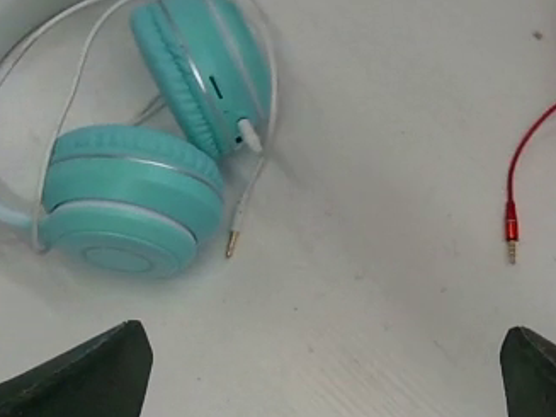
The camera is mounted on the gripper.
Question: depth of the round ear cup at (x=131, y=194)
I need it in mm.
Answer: 293 mm

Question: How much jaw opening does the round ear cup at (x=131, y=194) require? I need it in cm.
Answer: 8.0 cm

